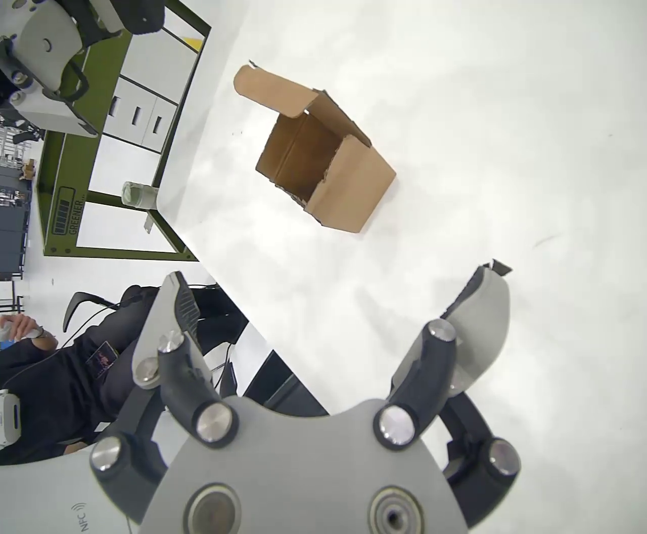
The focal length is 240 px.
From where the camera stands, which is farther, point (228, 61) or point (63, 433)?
point (63, 433)

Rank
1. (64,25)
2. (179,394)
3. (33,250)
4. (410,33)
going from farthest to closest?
(33,250), (410,33), (64,25), (179,394)

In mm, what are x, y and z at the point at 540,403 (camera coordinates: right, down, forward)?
(207, 126, 192)

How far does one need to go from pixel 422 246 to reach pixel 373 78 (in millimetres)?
209

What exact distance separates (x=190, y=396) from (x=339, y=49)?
1.312 feet

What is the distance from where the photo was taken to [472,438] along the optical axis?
2.76 inches

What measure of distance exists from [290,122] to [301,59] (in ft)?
0.636

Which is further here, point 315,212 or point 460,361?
point 315,212

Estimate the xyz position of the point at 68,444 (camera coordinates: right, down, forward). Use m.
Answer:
(-0.845, 0.651, 0.793)

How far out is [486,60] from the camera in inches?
8.28

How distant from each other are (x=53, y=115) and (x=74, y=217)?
20.91 inches

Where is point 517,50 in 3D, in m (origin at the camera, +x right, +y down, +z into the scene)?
(0.196, -0.196, 0.194)

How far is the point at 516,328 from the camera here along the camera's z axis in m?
0.204

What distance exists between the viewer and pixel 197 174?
1.602 ft

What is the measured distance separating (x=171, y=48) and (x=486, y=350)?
2065mm

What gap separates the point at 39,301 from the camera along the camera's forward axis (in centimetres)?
337.8

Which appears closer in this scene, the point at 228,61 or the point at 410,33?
the point at 410,33

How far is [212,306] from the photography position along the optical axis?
0.966 meters

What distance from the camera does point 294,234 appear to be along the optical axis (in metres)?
0.350

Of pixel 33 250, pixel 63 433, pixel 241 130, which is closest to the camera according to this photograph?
pixel 241 130

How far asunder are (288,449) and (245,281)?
372 mm

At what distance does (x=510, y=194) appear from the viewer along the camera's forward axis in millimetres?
205

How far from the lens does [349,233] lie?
300mm
